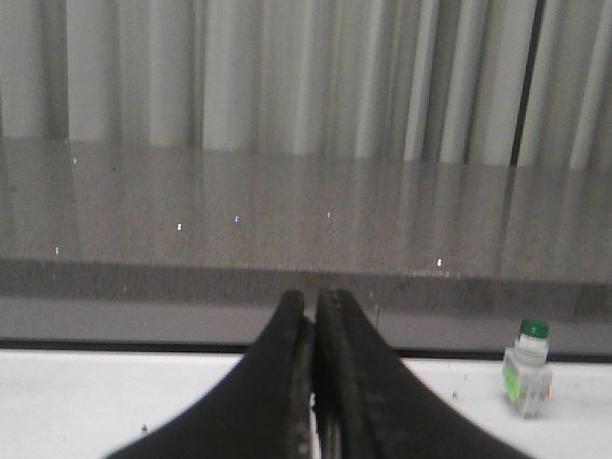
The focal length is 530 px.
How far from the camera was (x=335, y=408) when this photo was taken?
9.0 centimetres

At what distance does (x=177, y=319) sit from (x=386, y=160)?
69.9cm

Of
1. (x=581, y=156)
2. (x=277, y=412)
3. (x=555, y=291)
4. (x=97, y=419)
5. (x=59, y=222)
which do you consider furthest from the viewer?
(x=581, y=156)

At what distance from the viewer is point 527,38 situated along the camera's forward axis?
106.1 centimetres

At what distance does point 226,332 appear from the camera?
55.4cm

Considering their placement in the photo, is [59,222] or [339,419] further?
[59,222]

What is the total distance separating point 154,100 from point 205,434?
1.09m

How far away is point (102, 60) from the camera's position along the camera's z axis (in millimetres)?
1054

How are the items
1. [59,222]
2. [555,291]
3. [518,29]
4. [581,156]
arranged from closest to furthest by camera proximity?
[555,291]
[59,222]
[518,29]
[581,156]

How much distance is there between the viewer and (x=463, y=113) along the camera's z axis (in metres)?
1.11

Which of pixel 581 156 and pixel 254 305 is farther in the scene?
pixel 581 156

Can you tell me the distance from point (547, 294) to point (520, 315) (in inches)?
1.33

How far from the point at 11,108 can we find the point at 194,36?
39.0 centimetres

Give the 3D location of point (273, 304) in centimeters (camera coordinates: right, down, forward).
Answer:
(-3.3, 7.6, 54.2)

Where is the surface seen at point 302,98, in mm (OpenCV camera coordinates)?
(-8, -271, 1084)

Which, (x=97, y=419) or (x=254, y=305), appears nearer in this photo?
(x=97, y=419)

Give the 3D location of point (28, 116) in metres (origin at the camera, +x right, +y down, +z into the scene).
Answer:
(-0.560, -0.228, 1.083)

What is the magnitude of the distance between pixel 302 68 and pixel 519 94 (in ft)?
1.51

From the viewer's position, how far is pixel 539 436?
45.2 cm

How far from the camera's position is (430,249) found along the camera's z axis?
600mm

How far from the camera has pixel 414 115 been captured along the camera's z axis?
1.10 metres

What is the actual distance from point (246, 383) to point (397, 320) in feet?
1.62

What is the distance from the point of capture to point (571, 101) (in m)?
1.12
